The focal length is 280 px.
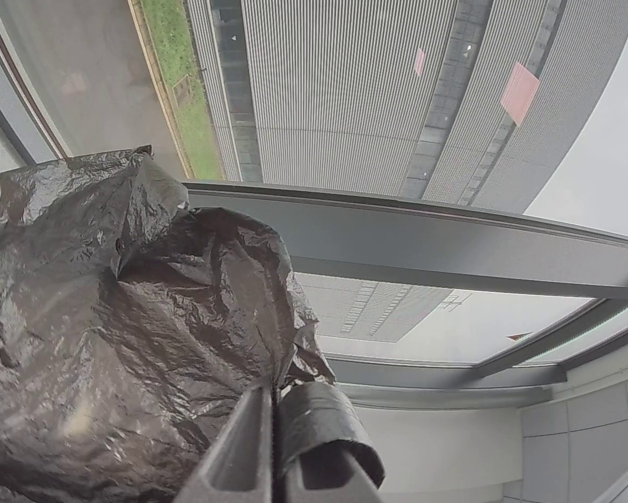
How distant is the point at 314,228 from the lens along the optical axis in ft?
1.851

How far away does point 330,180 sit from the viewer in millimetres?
583

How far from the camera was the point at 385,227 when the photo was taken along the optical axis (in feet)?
1.895

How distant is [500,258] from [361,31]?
52.1cm

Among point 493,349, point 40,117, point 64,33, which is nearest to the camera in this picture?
point 64,33

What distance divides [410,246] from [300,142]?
0.298 m

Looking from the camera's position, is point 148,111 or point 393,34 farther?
point 148,111

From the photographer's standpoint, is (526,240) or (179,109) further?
(526,240)

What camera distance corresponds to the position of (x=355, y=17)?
31.6cm

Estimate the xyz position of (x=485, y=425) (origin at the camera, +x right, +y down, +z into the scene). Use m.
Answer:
(1.637, 1.606, 2.188)

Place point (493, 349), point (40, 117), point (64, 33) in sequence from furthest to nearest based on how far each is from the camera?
point (493, 349) > point (40, 117) > point (64, 33)

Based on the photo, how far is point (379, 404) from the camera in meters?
2.042

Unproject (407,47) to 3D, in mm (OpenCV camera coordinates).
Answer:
(153, -305, 358)

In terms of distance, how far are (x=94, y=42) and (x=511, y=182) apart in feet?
2.887

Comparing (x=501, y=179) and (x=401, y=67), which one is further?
(x=501, y=179)

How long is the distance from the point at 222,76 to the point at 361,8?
245 mm

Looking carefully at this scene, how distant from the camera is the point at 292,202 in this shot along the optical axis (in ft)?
1.954

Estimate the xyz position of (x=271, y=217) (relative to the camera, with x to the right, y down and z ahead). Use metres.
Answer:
(-0.087, -0.071, 0.574)

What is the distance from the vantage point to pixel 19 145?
397 mm

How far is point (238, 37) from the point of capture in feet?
1.130

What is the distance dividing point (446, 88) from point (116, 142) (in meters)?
0.701

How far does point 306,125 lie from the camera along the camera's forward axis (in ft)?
1.566

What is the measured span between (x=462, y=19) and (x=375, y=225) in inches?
16.38
